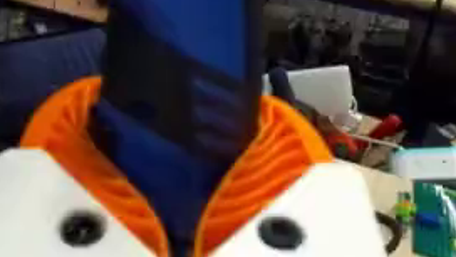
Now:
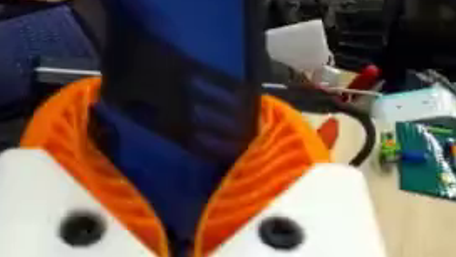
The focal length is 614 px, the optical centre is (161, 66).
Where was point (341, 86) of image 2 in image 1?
[362, 134]
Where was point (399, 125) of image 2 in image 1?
[417, 184]
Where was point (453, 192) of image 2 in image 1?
out of view
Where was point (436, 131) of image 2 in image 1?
[453, 195]
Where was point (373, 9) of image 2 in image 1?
[397, 43]
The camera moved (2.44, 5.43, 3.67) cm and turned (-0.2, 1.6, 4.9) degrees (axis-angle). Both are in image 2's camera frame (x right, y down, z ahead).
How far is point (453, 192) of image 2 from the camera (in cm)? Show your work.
Same point in image 1: out of view, so can't triangulate
Depth by eye ~ 71.5 cm
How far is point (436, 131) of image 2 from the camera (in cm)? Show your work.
Same point in image 1: (453, 195)
Lens distortion: small
Corrected for the turn = (453, 195) rotated by (0.2, -1.6, -4.9) degrees = (442, 167)
Disparity in y = 167 - 131 = 36 px
Pixels from centre = 167 - 66 = 101 px
Depth = (focal length * move down - pixels from centre * move ahead) / disparity = (614 * 5.43 - 101 * 3.67) / 36 = (3334.02 - 370.67) / 36 = 2963.35 / 36 = 82.3 cm
